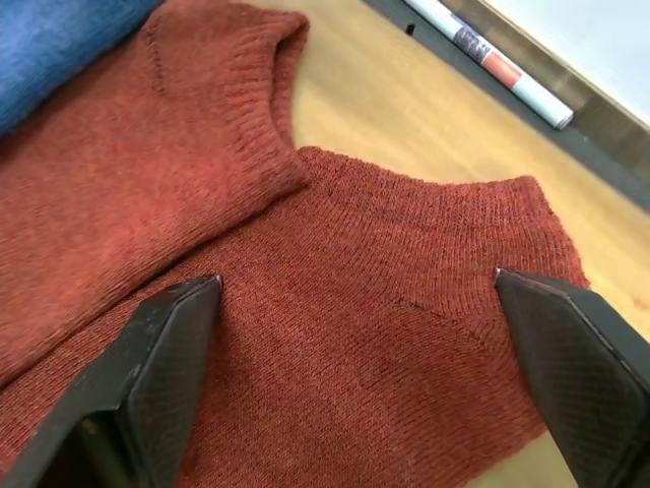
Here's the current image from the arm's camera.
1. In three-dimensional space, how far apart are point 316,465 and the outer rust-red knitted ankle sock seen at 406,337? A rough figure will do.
4 cm
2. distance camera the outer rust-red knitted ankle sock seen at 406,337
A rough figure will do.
10 cm
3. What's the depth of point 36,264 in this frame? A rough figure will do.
10 cm
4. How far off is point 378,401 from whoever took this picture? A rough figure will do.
10 cm
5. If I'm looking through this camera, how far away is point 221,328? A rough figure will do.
10 cm
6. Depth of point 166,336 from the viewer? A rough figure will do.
7 cm
